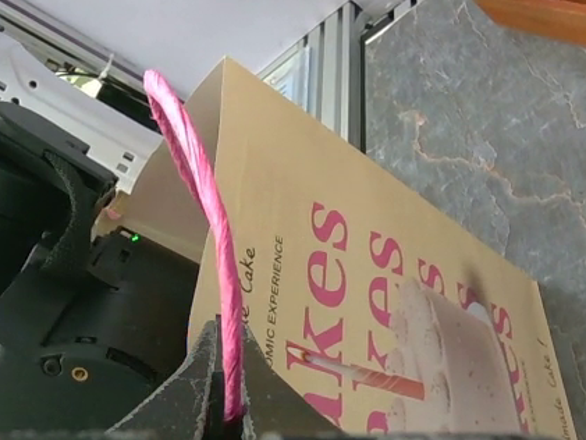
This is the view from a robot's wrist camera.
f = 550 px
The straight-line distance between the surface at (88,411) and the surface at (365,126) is 48.2 centimeters.
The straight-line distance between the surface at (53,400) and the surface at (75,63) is 71.1 centimeters.
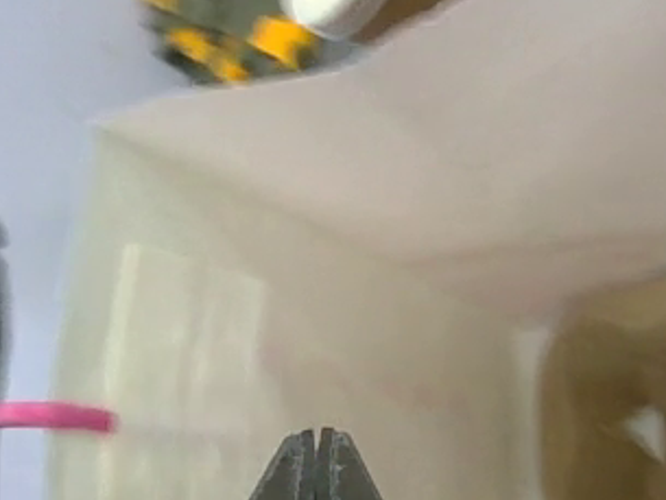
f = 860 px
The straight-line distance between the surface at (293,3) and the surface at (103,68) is 38.6 centimeters.
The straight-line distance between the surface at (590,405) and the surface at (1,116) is 61.4 centimeters.
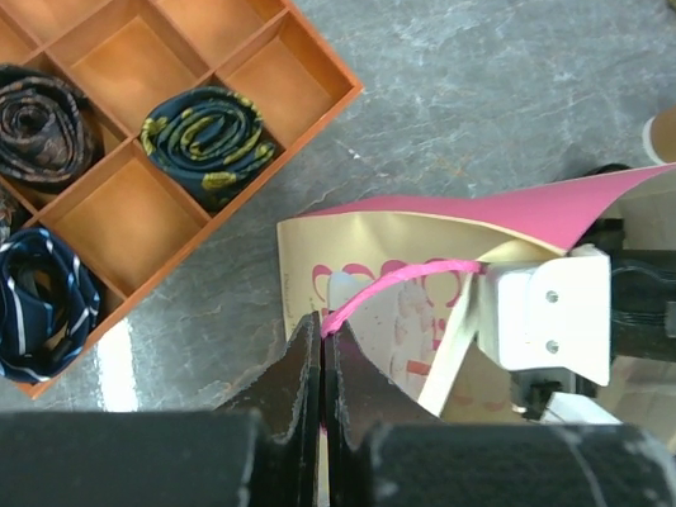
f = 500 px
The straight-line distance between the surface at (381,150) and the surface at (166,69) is 20.4 centimeters.
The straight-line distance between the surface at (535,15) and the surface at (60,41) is 48.0 centimeters.
